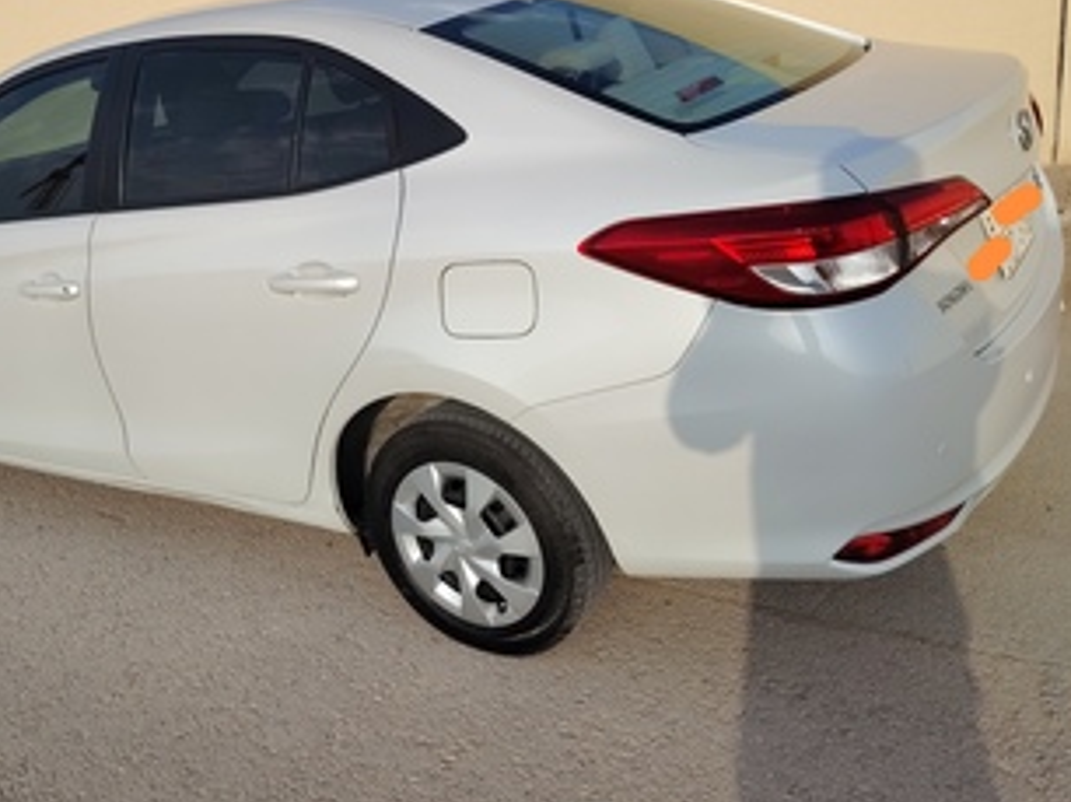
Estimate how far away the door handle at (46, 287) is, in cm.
292.8
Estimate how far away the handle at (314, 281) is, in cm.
238.1
